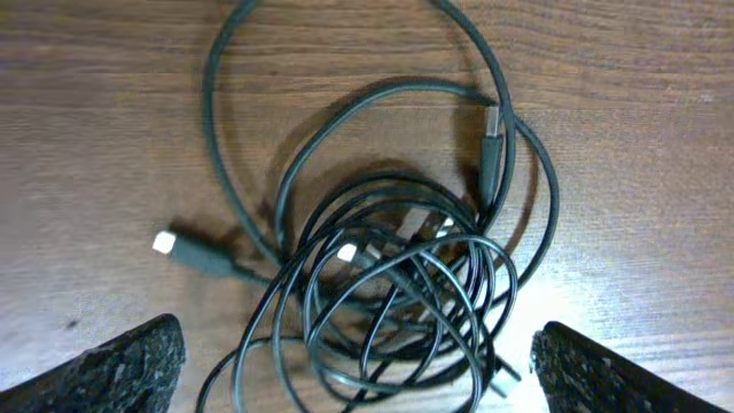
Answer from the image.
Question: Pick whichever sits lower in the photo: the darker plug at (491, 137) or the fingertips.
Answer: In the photo, the fingertips appear lower than the darker plug at (491, 137).

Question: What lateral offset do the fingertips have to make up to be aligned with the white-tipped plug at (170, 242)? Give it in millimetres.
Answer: 79 mm left, approximately.

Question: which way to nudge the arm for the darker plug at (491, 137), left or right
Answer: Right, that's it.

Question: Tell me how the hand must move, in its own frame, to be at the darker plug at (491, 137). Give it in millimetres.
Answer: You'd move 55 mm right, 28 mm up and 91 mm forward.

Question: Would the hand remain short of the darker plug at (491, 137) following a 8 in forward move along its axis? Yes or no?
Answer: No.

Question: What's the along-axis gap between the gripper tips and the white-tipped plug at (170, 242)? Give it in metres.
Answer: Something like 0.057 m.

